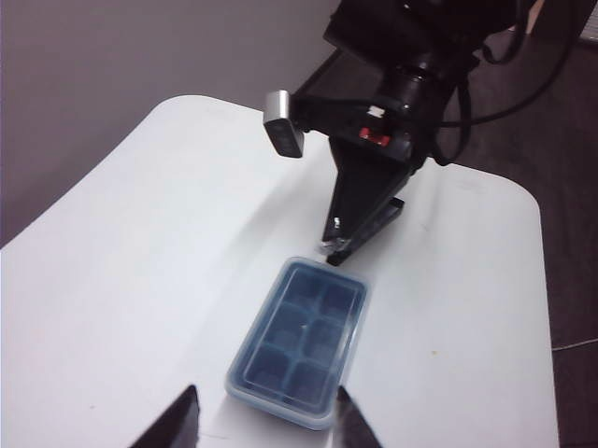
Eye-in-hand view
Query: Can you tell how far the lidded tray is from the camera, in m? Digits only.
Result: 0.283
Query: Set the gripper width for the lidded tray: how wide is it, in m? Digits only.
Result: 0.066
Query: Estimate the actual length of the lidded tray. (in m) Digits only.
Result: 0.107
